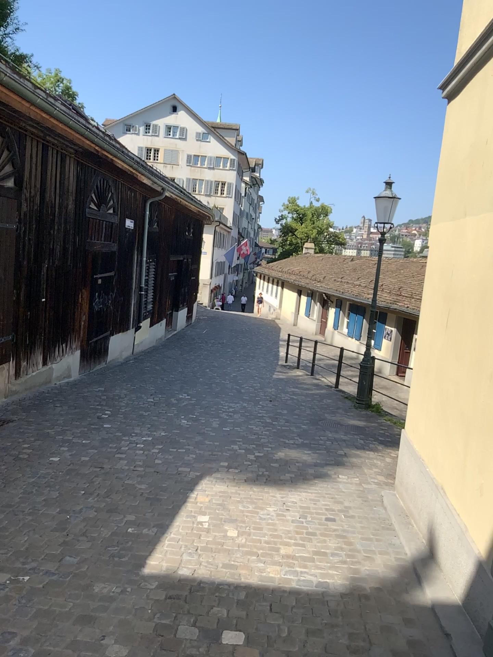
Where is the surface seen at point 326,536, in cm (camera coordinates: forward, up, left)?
(382, -146, -55)

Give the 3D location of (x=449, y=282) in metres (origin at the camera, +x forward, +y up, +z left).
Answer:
(3.87, 0.31, -1.42)

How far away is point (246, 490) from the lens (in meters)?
4.61

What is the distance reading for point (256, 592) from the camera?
2973mm

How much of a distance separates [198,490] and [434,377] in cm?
210

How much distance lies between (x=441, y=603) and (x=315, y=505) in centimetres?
152

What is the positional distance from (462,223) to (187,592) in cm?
296

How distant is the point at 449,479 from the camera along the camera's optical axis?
3.38 meters

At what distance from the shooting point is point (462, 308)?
351cm

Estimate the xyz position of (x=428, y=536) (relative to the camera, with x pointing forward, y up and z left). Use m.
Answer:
(3.61, -1.38, -1.19)

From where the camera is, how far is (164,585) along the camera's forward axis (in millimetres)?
2984

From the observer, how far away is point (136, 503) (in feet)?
13.8

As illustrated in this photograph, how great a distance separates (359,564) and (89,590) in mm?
1626

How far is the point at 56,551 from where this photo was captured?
3.30 meters

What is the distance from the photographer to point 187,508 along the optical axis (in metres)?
4.16

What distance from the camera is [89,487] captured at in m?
4.45
